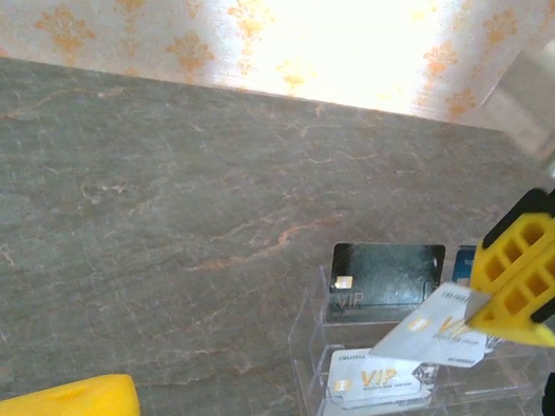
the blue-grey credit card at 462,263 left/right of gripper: Right
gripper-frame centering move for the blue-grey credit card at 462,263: Right 3.6 in, then down 3.0 in
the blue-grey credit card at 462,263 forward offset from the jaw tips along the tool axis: 7.9 in
